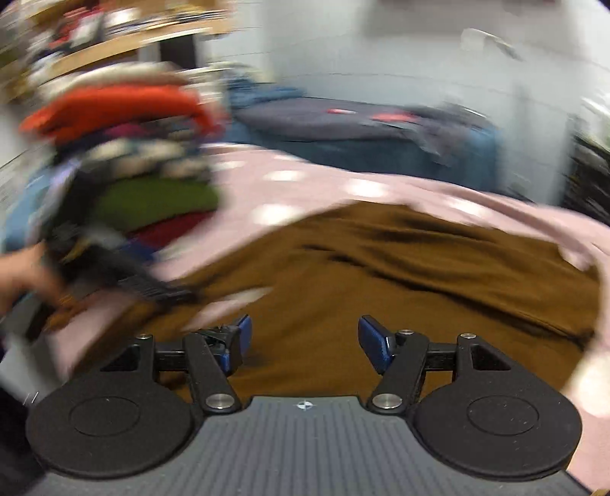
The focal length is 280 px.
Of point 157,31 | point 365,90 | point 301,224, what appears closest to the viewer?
point 301,224

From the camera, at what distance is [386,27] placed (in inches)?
50.74

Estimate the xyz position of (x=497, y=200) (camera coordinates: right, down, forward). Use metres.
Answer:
(0.355, -0.092, 0.436)

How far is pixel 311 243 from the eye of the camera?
1.307ft

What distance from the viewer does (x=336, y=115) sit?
1.256 m

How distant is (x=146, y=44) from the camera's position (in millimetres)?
1016

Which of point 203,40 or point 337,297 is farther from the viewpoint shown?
point 203,40

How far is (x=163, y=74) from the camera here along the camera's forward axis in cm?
32.5

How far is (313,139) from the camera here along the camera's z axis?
4.095 ft

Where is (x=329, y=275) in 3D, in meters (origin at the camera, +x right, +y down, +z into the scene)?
(0.028, 0.031, 0.343)

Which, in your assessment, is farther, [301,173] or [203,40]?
[203,40]

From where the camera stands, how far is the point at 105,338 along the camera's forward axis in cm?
28.1

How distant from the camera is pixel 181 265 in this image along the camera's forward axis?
409 mm

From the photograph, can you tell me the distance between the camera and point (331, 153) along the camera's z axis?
3.909ft

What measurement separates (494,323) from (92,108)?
20.23 inches

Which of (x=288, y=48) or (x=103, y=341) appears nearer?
(x=103, y=341)

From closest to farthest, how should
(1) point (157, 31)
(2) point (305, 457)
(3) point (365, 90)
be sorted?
(2) point (305, 457), (1) point (157, 31), (3) point (365, 90)

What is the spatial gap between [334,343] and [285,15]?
2.629 meters

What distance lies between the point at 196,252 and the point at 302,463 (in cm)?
43.6

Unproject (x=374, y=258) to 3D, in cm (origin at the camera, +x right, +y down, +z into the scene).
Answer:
(8.7, 1.1, 35.5)

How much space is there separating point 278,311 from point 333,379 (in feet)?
0.345

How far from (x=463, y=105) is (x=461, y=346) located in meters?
1.571

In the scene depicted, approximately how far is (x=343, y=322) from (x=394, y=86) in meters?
1.693
